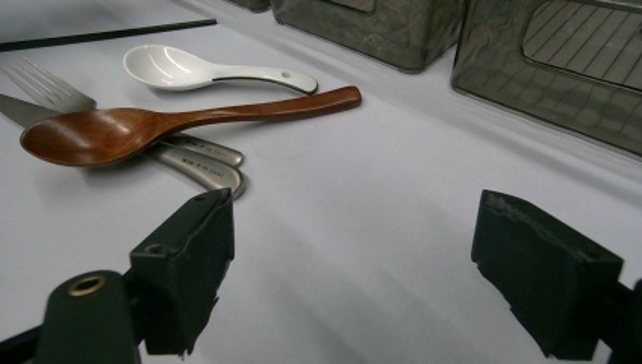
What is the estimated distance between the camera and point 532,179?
15.3cm

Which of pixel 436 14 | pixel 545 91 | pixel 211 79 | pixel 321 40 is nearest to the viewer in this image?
pixel 545 91

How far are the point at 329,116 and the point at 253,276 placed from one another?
0.10 meters

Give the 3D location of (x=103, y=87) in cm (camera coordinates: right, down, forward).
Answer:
(-16.5, -7.3, 24.8)

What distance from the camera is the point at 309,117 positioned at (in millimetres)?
199

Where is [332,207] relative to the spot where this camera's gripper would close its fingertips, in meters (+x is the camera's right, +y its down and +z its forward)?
(-0.003, 0.003, 0.044)

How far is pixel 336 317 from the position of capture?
12.4 centimetres

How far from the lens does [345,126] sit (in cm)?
19.0

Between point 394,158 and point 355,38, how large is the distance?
10.8 cm

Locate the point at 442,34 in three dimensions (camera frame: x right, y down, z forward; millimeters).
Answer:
(79, -96, 211)

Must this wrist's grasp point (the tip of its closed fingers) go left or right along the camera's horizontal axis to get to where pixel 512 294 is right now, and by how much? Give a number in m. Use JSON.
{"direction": "right", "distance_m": 0.039}

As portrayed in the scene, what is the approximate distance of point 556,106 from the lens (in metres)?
0.17

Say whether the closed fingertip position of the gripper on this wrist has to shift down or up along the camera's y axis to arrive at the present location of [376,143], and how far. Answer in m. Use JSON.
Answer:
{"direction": "up", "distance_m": 0.030}

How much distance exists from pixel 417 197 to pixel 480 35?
0.308 feet

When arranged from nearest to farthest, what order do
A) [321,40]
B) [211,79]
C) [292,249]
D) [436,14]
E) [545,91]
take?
[292,249], [545,91], [436,14], [211,79], [321,40]

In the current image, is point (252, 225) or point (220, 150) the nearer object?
point (252, 225)

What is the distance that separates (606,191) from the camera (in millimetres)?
145

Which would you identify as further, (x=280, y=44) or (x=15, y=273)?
(x=280, y=44)

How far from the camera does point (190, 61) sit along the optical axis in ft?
0.77

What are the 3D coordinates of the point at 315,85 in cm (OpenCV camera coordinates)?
(-0.3, -6.2, 21.1)

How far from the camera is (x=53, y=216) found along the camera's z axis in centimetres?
17.1

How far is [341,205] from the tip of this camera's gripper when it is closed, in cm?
4.4

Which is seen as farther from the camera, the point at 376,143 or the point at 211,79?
the point at 211,79

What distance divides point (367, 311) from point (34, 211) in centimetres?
18.1

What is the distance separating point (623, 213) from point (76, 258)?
0.24 meters

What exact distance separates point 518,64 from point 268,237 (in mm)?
151

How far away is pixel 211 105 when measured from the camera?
0.22m
